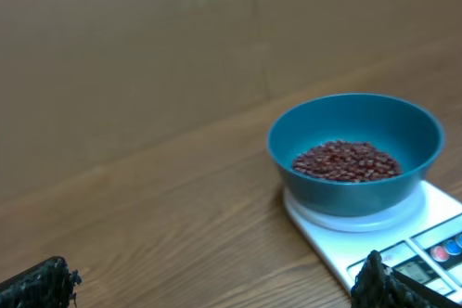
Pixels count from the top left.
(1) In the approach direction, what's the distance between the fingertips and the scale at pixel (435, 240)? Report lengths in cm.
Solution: 15.5 centimeters
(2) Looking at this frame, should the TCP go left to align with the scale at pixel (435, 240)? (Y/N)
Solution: N
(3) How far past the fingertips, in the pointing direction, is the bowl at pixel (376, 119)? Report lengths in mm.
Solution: 280 millimeters
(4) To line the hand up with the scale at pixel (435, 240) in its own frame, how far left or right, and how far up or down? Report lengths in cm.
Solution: right 20.7 centimeters and down 11.6 centimeters
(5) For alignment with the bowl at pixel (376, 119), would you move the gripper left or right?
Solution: right
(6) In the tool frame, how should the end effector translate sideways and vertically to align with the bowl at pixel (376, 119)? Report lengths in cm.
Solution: right 18.9 centimeters and down 3.4 centimeters
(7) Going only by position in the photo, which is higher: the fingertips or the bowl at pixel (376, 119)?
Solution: the bowl at pixel (376, 119)
